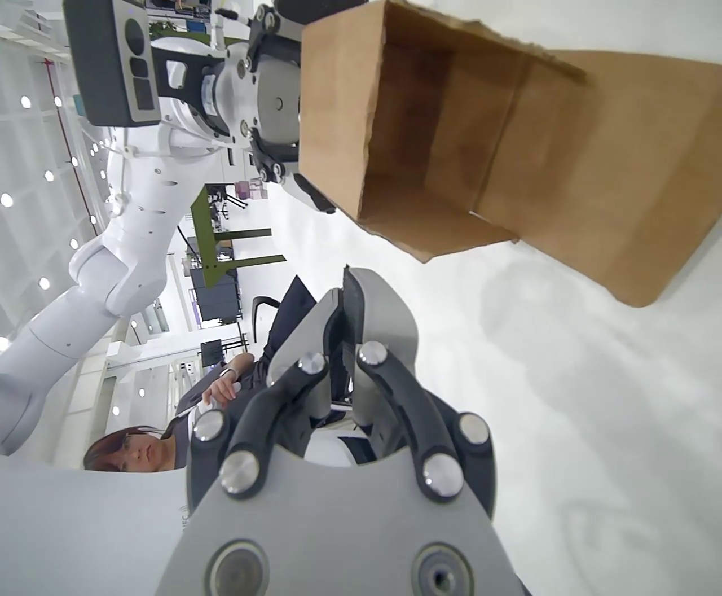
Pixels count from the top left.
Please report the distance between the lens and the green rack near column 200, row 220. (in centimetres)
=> 80.0 cm
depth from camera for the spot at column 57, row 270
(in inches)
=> 180.9 in
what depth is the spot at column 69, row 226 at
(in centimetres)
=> 504.2 cm
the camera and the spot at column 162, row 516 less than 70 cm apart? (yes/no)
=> yes
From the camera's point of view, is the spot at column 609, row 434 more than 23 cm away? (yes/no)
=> no
